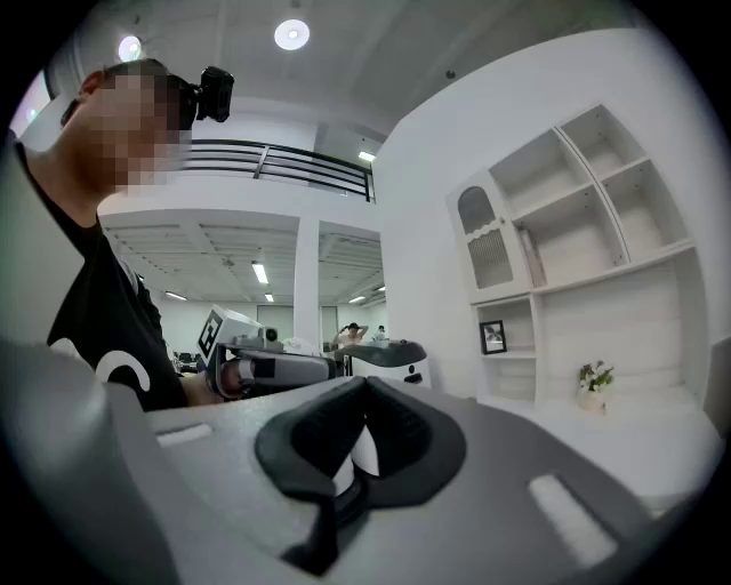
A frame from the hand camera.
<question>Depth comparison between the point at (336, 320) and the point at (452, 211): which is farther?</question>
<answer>the point at (336, 320)</answer>
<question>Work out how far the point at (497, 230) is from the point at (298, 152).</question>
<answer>276.7 cm</answer>
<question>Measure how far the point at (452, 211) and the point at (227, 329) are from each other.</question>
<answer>108.6 cm</answer>
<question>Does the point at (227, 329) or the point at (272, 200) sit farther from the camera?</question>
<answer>the point at (272, 200)</answer>
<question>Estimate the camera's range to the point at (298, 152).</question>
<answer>205.5 cm</answer>
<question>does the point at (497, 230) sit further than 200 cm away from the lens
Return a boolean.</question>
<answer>false</answer>
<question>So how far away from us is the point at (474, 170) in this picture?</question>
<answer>94.6 cm</answer>
